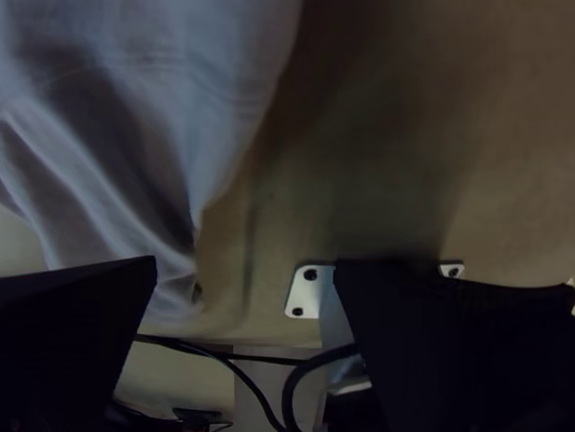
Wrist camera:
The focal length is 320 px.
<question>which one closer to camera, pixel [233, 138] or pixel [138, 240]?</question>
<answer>Pixel [233, 138].</answer>
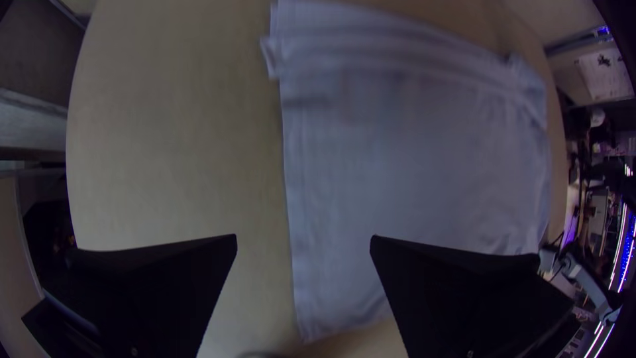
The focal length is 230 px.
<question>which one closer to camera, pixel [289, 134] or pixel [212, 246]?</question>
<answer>Pixel [212, 246].</answer>
